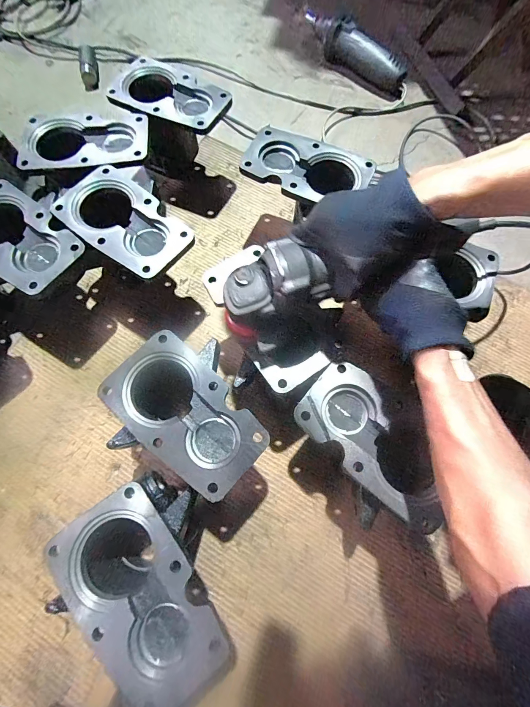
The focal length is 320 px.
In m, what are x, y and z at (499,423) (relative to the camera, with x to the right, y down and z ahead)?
(0.193, 0.058, 0.261)

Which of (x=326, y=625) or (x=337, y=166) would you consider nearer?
(x=326, y=625)

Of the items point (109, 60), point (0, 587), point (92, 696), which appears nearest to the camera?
point (92, 696)

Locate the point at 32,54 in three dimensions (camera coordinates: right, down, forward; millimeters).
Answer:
(-535, -687, 731)

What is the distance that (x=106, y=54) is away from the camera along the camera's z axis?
2.364 feet

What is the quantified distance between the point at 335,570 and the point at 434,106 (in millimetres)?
895

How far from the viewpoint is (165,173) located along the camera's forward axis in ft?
2.024

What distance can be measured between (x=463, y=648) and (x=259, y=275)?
505 mm

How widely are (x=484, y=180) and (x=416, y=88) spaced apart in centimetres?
64.7

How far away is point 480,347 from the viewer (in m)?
0.519

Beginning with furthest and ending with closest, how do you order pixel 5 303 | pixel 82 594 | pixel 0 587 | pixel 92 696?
pixel 5 303
pixel 0 587
pixel 92 696
pixel 82 594

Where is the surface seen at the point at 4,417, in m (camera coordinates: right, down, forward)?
(-0.389, 0.096, 0.474)

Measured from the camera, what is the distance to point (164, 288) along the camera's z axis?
1.791ft

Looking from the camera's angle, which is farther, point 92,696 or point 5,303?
point 5,303

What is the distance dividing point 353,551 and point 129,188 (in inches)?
23.40

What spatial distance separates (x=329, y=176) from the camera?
0.475m

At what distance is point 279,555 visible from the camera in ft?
1.402

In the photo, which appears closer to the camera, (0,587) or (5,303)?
(0,587)

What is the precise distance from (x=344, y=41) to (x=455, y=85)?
0.259 meters

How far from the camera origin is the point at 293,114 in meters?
0.671

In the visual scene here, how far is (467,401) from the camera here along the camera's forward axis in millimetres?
267

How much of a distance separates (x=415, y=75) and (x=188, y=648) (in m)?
1.024

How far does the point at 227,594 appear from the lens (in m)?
0.409
